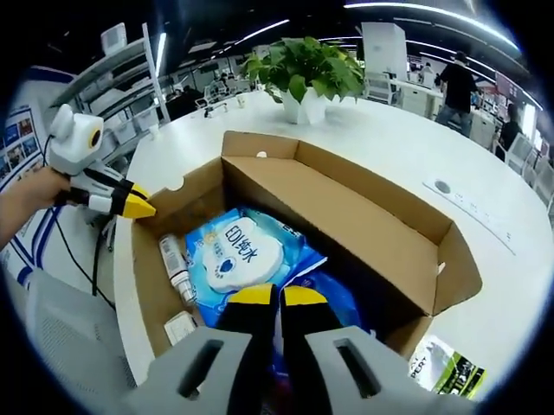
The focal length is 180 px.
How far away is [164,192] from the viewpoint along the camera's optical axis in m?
0.21

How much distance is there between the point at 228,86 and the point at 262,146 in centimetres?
594.8

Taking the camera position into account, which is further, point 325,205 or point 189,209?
point 189,209

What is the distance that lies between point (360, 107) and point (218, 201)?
743 mm

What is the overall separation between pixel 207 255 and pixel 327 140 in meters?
0.41

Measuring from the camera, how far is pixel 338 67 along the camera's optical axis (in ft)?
1.16

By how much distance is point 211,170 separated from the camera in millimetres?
246

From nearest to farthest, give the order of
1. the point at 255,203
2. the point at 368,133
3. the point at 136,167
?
the point at 255,203, the point at 368,133, the point at 136,167

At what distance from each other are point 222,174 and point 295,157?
0.492 feet

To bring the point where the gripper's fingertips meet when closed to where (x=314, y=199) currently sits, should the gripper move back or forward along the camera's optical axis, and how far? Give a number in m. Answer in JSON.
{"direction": "forward", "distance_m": 0.056}

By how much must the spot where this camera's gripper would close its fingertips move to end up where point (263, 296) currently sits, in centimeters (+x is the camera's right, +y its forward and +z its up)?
(-1.9, -3.6, 0.4)

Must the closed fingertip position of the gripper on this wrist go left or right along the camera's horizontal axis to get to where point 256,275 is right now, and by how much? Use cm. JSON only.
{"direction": "left", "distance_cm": 2.7}

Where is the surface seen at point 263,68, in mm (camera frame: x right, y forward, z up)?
(-41, 426, 398)

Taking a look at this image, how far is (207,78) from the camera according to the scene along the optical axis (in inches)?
196.69

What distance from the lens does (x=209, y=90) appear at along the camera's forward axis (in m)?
4.66

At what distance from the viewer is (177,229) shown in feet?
0.81

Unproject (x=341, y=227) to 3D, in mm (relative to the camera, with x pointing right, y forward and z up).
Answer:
(52, 141, -19)

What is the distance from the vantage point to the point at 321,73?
0.40 m

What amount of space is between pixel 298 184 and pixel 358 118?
1.692 ft

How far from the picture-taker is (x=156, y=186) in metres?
0.42

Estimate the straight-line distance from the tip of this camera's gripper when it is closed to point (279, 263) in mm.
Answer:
16

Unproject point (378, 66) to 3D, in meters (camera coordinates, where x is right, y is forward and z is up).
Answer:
(2.757, 3.316, 3.777)

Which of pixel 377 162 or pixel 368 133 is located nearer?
pixel 377 162

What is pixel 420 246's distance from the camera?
150 millimetres

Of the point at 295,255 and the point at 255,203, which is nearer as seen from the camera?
the point at 295,255

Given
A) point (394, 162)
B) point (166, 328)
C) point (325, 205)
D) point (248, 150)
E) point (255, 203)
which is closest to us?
point (166, 328)

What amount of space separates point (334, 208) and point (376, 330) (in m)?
0.12
